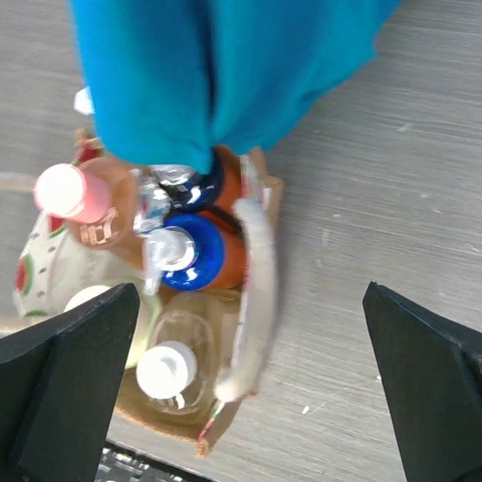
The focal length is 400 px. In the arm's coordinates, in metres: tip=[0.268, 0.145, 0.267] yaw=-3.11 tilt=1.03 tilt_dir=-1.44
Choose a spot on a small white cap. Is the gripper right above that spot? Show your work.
Small white cap: pixel (166, 369)
Going straight down, the gripper lands at: (295, 299)
Gap right in the image ≈ -0.061 m
Gap up in the image ≈ -0.041 m
Image right, in the arm's axes = (cos(yaw), sin(yaw)) = (cos(-3.11), sin(-3.11)) = (-1.000, -0.032)
Image up, in the arm's axes = (-sin(yaw), cos(yaw)) = (0.032, -1.000)
Move = gap right * image right + gap up * image up = -0.061 * (-1.000, -0.032) + (-0.041) * (0.032, -1.000) = (0.060, 0.043) m
New position = tip + move = (0.268, 0.145) + (0.060, 0.043) = (0.328, 0.188) m
Distance to move = sqrt(0.060^2 + 0.043^2) = 0.074 m
Lined up (within 0.02 m)? 0.074 >= 0.02, so no
